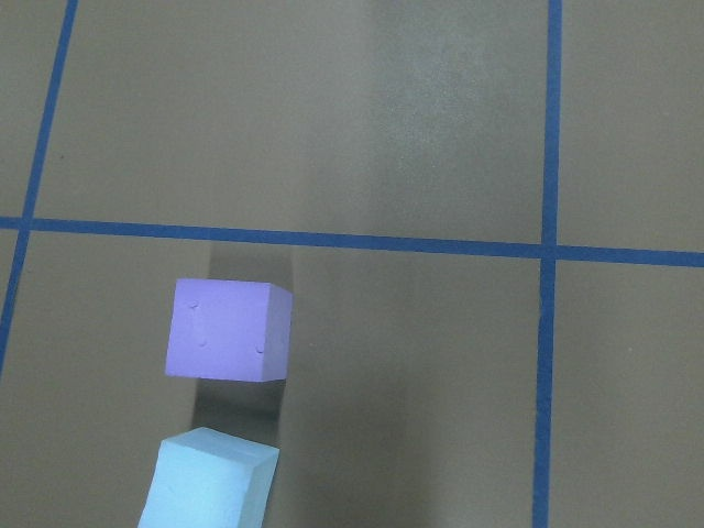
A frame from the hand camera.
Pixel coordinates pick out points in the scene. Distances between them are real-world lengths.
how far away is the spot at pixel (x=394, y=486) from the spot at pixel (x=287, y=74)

31.5cm.

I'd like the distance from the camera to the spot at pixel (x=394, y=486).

35.4cm.

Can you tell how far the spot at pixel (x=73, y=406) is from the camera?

37.8cm.

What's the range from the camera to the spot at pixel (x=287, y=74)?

39.2cm.

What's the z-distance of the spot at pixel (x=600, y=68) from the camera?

37.3cm.

